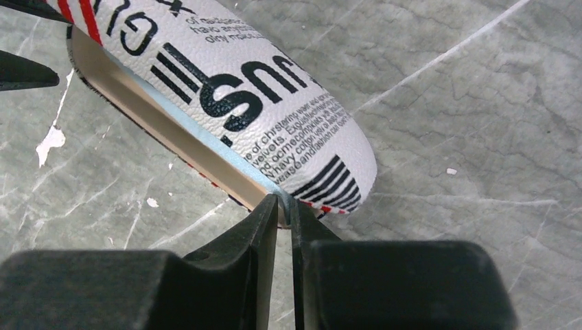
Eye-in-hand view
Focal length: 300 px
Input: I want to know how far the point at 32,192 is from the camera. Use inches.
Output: 8.2 in
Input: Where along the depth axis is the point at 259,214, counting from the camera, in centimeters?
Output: 11.4 cm
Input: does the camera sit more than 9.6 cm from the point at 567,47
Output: yes
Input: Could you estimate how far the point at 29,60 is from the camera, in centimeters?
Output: 14.4 cm
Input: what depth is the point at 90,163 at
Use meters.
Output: 0.192 m
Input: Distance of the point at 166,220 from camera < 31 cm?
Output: yes
